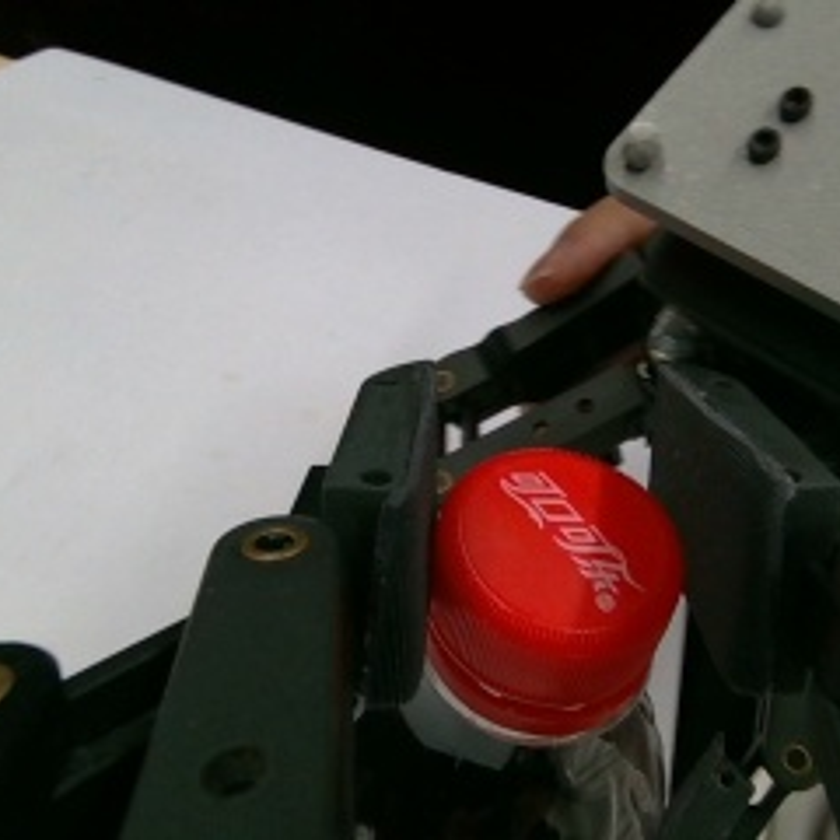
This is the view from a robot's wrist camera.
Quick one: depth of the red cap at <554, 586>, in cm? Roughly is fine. Close to 9 centimetres.
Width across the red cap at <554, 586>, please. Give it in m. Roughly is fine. Somewhere near 0.03 metres.
